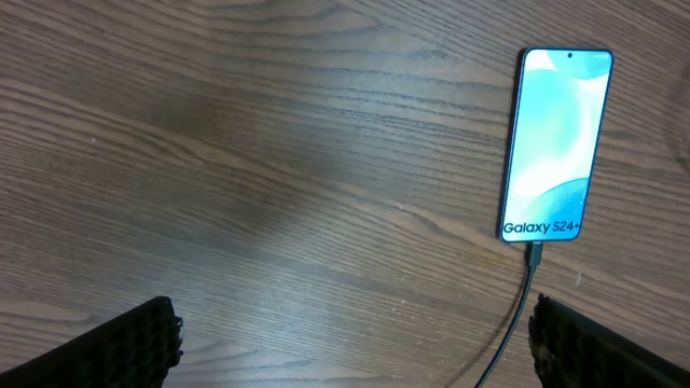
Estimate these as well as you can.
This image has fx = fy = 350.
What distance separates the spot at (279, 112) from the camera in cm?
25.8
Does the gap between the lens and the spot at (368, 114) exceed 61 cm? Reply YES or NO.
NO
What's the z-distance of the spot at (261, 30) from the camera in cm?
24.3
